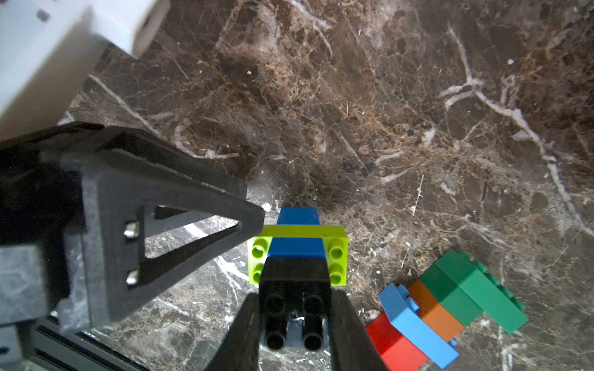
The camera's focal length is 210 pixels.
> The lime brick at column 301, row 232: offset from the fingertips, in the hand frame? Measure in cm.
Move 0.3 cm right, 0.1 cm up and 4.7 cm forward.
